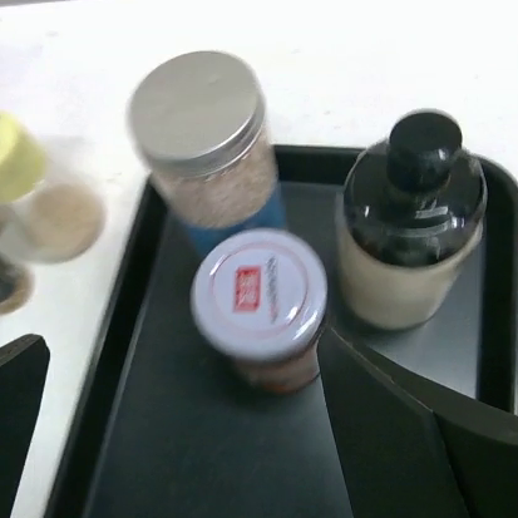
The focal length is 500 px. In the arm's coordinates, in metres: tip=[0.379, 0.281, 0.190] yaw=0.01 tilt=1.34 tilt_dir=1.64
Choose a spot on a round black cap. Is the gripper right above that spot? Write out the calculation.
Round black cap: at (425, 142)
Where the gripper would land: (265, 430)
Gap right in the picture: about 0.088 m
Gap up in the picture: about 0.075 m
Picture right, in the arm's axes = (cos(yaw), sin(yaw)) = (cos(0.01), sin(0.01)) = (1.000, 0.010)
Picture up, in the arm's axes = (-sin(yaw), cos(yaw)) = (-0.010, 1.000)
Move = gap right * picture right + gap up * picture up = 0.088 * (1.000, 0.010) + 0.075 * (-0.010, 1.000) = (0.087, 0.076) m
Goal = tip + move = (0.379, 0.281) + (0.087, 0.076) = (0.466, 0.357) m
Distance to move = sqrt(0.087^2 + 0.076^2) = 0.116 m
Lined up (within 0.02 m)? 0.116 >= 0.02, so no
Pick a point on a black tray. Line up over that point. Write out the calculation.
Black tray: at (193, 472)
Where the gripper would land: (265, 430)
Gap right in the picture: about -0.044 m
Gap up in the picture: about -0.022 m
Picture right, in the arm's axes = (cos(yaw), sin(yaw)) = (cos(0.01), sin(0.01)) = (1.000, 0.010)
Picture up, in the arm's axes = (-sin(yaw), cos(yaw)) = (-0.010, 1.000)
Move = gap right * picture right + gap up * picture up = -0.044 * (1.000, 0.010) + (-0.022) * (-0.010, 1.000) = (-0.044, -0.022) m
Goal = tip + move = (0.379, 0.281) + (-0.044, -0.022) = (0.335, 0.259) m
Distance to move = sqrt((-0.044)^2 + (-0.022)^2) = 0.049 m
Lined up already (within 0.02 m)? 0.049 >= 0.02, so no
